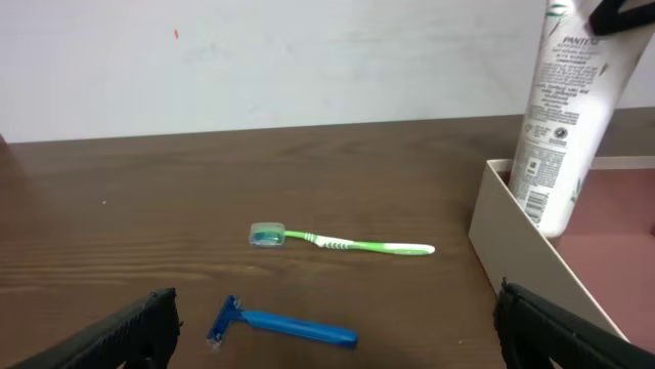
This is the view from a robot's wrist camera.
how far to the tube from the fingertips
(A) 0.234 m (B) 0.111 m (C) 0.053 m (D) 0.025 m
(A)
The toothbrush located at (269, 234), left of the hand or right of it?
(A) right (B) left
(B)
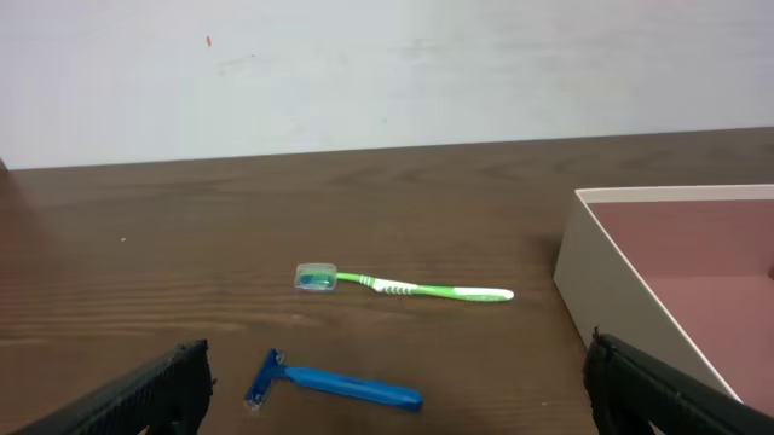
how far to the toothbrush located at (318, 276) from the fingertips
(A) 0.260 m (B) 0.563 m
(A)
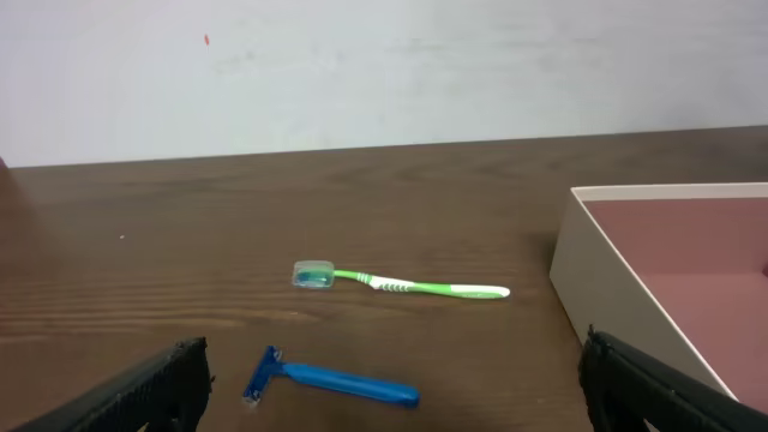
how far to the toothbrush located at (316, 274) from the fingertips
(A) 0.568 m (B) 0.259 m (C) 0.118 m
(B)
